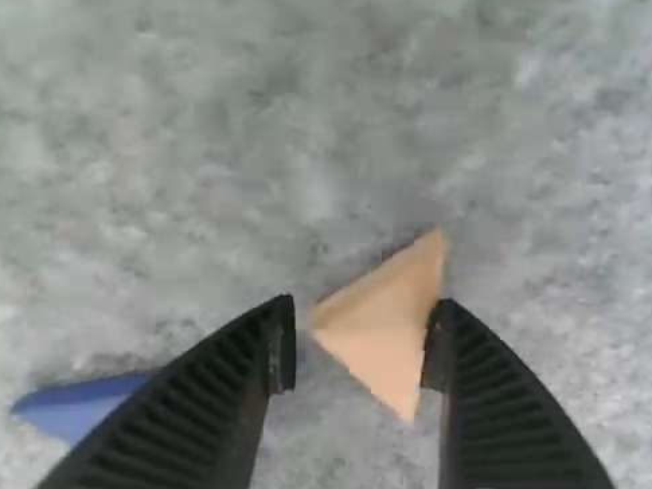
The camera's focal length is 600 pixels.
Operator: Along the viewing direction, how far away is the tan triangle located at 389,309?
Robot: around 119 mm
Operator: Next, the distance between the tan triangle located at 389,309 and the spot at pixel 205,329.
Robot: around 45 mm
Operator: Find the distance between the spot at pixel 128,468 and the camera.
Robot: around 84 mm
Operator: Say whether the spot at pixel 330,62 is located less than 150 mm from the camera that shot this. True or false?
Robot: true
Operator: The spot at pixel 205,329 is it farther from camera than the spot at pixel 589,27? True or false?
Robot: true
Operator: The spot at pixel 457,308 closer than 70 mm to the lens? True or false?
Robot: false
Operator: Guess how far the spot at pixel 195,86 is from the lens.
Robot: around 114 mm
